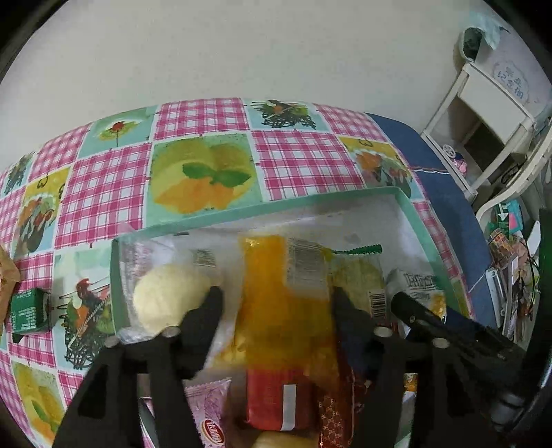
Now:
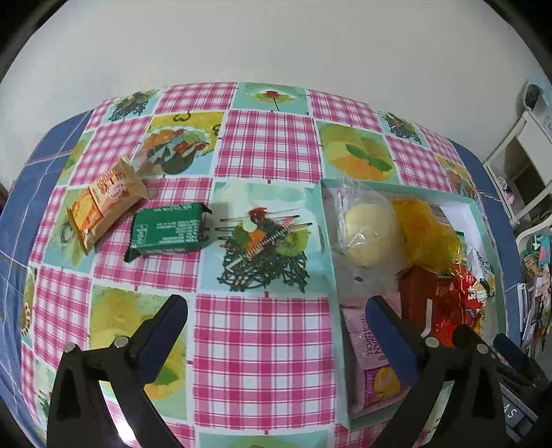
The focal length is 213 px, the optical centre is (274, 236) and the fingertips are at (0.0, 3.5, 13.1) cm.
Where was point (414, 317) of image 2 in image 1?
[256, 417]
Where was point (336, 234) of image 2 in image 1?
[126, 314]
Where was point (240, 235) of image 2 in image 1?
[71, 312]
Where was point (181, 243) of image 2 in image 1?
[30, 329]
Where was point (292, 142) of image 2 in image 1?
[118, 186]
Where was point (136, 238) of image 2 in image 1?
[12, 324]
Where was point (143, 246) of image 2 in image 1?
[16, 331]
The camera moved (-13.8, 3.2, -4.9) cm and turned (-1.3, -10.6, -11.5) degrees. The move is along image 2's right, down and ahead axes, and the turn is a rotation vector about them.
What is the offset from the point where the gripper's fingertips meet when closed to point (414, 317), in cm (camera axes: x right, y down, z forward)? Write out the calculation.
In image 1: (256, 417)
Lens distortion: too large to triangulate
Depth ≈ 15.0 cm
Right of the camera ≈ 12.6 cm
Down from the camera ≈ 7.3 cm
From the fingertips = (right, down, depth) - fingertips = (12.6, 7.3, 15.0) - (0.0, 3.5, 13.1) = (12.6, 3.8, 1.9) cm
Is that point where the fingertips would close? no
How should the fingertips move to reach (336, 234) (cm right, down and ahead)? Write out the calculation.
In image 1: (126, 314)
Lens distortion: too large to triangulate
Depth ≈ 17.6 cm
Right of the camera ≈ 5.3 cm
Down from the camera ≈ -0.1 cm
From the fingertips = (right, down, depth) - fingertips = (5.3, -0.1, 17.6) - (0.0, 3.5, 13.1) = (5.3, -3.6, 4.5) cm
Is that point where the fingertips would close? no
